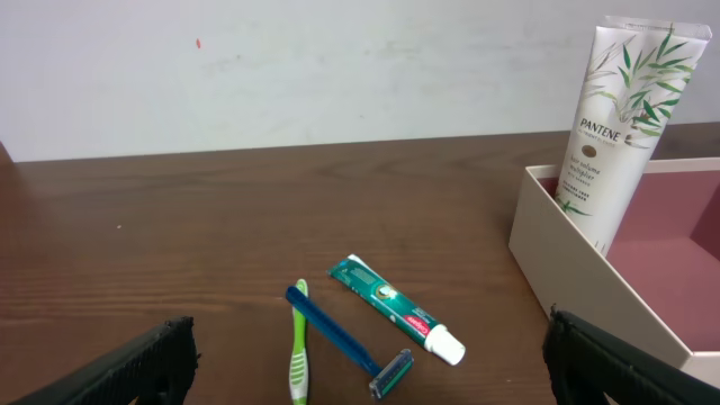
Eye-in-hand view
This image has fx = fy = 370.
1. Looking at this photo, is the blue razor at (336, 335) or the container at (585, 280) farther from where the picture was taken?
The blue razor.
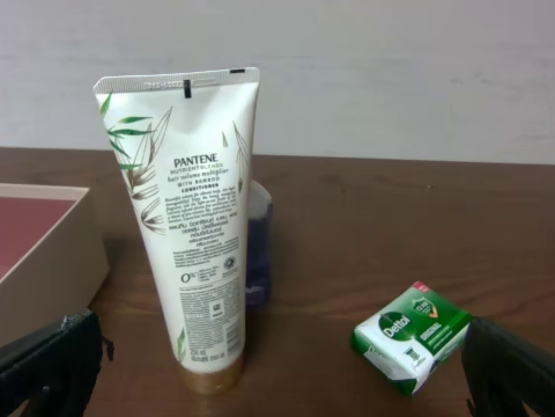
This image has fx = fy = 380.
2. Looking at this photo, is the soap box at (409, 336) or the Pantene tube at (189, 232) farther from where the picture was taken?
The soap box.
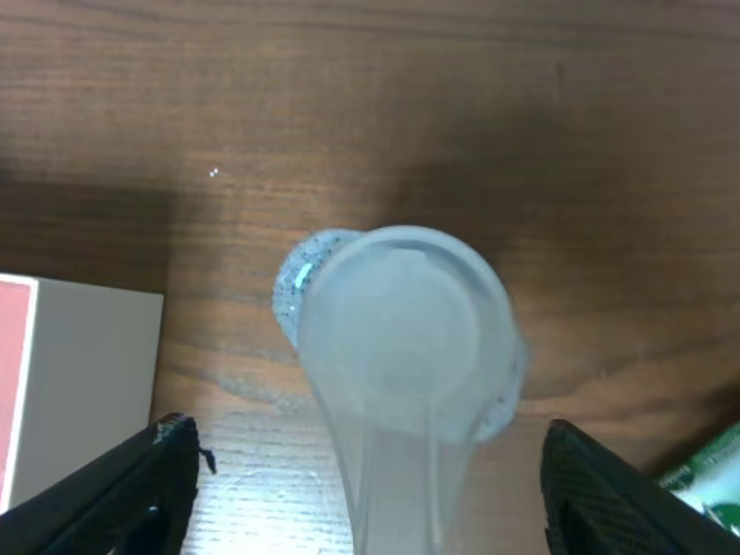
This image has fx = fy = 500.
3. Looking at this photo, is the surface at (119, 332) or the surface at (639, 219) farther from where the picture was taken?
The surface at (639, 219).
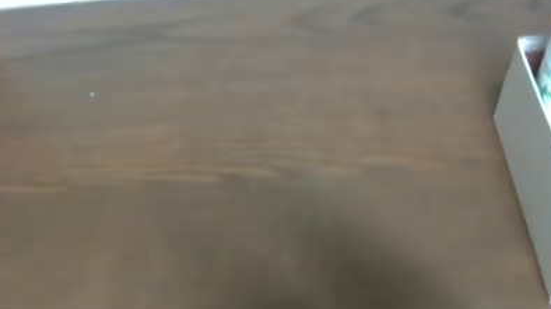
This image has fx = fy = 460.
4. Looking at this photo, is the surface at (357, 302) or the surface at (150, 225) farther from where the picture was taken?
The surface at (150, 225).
